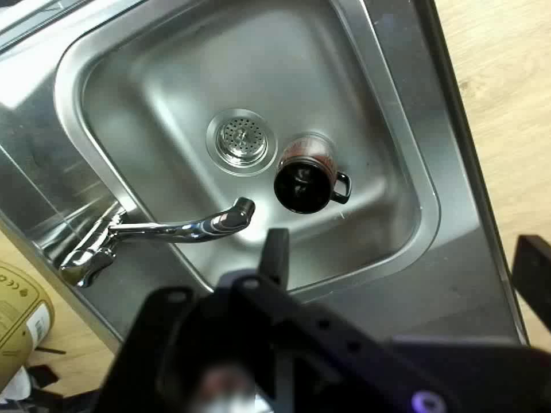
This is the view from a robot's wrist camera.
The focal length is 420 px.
> Next, the distance between the surface at (233, 62) and the surface at (96, 289).
About 39.8 centimeters.
> Which sits in front relative to the camera, the surface at (186, 81) or the surface at (259, 222)?
The surface at (186, 81).
> checking depth order, the surface at (233, 62) or the surface at (379, 377) nearer the camera?
The surface at (379, 377).
> What's the 3D distance the surface at (107, 109) to the surface at (536, 105)?
About 56.5 centimeters.
> How far does the camera sit from the surface at (107, 109)?
About 60.1 centimeters.
> Which is farther away in this picture, the surface at (96, 289) or the surface at (536, 105)?
The surface at (96, 289).
> From the surface at (259, 222), how far is the surface at (186, 81)?
About 26.9 centimeters.
